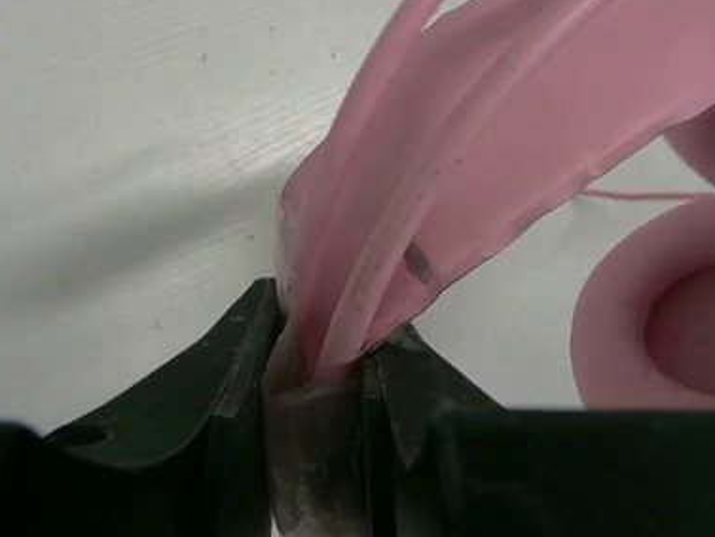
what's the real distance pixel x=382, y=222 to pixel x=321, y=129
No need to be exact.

roughly 27 cm

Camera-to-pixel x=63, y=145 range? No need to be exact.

roughly 32 cm

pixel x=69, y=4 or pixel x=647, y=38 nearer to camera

pixel x=647, y=38

